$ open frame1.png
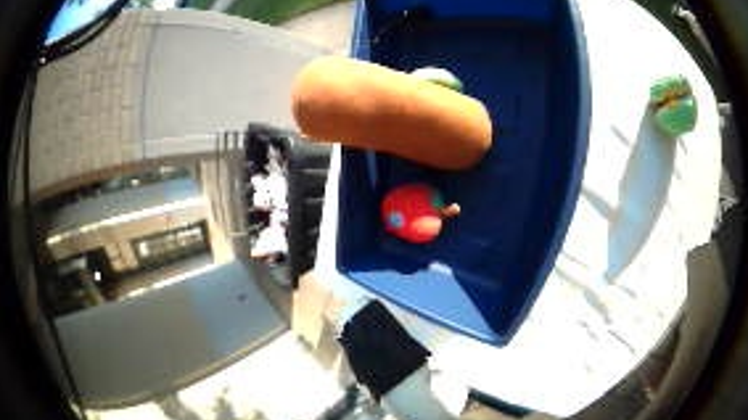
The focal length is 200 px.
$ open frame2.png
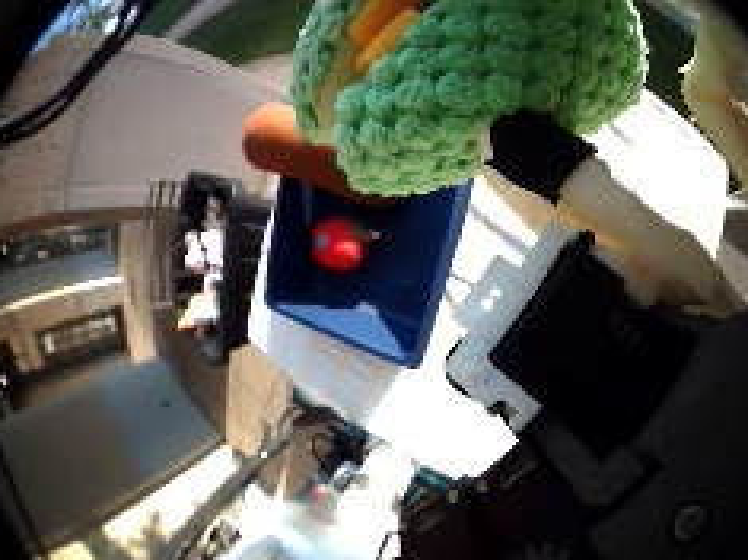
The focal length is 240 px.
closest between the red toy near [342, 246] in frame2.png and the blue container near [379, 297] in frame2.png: red toy
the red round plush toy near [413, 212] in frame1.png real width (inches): 3.1
